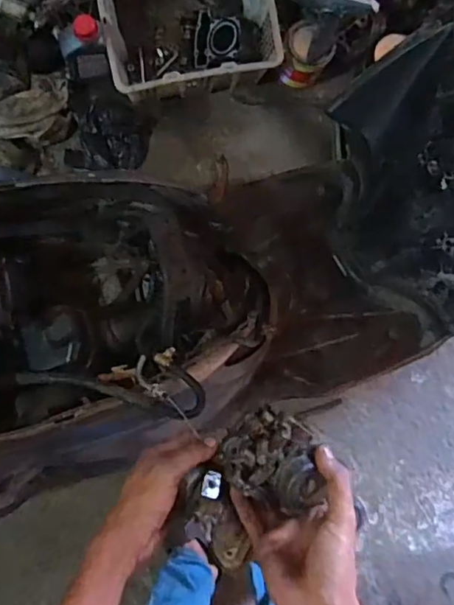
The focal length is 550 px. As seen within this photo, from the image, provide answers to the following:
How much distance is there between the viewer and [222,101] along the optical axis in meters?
1.241

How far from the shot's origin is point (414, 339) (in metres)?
1.012

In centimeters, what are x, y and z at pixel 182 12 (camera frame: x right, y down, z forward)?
(-10.3, -67.6, 121.0)

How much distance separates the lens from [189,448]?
565 millimetres

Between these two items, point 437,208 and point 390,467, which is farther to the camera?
point 390,467

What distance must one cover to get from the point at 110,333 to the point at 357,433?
76.5cm

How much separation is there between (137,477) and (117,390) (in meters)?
0.123

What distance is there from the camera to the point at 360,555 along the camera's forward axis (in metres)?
1.279

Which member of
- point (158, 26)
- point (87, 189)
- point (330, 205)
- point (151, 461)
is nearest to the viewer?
point (151, 461)

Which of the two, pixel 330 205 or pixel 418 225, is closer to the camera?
pixel 418 225

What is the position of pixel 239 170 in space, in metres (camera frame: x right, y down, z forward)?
(0.031, -0.319, 1.301)

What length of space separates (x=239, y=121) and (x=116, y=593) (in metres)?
1.037

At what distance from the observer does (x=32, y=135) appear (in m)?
1.148

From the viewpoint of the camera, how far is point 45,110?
114.4 centimetres

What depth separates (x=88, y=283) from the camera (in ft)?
2.902

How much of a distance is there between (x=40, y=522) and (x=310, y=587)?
3.077 feet

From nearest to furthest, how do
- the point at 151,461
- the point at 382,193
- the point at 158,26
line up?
the point at 151,461 < the point at 382,193 < the point at 158,26

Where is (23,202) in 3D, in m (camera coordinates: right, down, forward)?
(-0.279, -0.138, 0.725)

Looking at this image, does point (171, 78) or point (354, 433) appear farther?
point (354, 433)

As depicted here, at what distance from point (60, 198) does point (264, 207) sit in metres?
0.423

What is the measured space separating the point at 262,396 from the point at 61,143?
29.17 inches

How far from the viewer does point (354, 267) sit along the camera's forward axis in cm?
102.2

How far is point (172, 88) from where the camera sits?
120.5 centimetres
